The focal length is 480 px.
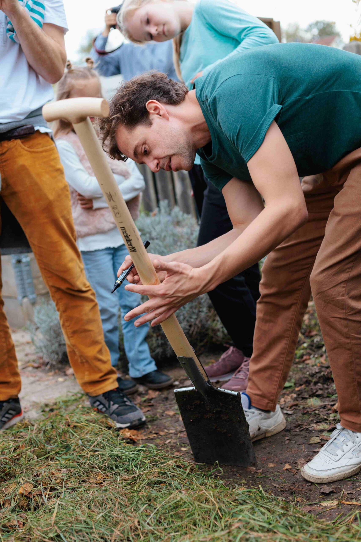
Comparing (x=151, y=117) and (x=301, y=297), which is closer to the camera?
(x=151, y=117)

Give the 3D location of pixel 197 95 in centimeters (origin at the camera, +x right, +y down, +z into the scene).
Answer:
(6, -63, 173)

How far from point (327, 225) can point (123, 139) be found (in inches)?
32.3

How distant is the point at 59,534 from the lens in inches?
58.4

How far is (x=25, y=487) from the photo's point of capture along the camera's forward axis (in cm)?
177

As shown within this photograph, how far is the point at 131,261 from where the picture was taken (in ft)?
5.91

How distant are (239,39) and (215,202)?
87cm

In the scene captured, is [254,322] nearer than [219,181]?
No

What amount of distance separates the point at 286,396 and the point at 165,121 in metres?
1.67

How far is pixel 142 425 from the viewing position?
254cm

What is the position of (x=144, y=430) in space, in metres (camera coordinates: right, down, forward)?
(-0.19, 0.82, 2.51)

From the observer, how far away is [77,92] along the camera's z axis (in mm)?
3086

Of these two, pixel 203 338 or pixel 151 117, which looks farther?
pixel 203 338

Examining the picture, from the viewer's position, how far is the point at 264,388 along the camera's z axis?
222 cm

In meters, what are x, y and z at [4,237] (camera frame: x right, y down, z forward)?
(-0.93, -0.17, 2.56)

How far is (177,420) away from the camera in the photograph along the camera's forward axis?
2605 mm

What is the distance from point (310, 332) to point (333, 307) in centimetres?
182

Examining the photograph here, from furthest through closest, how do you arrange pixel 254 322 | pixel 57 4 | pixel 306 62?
pixel 254 322
pixel 57 4
pixel 306 62

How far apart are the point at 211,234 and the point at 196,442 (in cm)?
118

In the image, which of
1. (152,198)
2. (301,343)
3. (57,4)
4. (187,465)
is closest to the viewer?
(187,465)

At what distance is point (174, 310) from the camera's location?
1732 millimetres

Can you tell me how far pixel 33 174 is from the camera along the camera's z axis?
7.59 ft

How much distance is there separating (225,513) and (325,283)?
2.79 ft
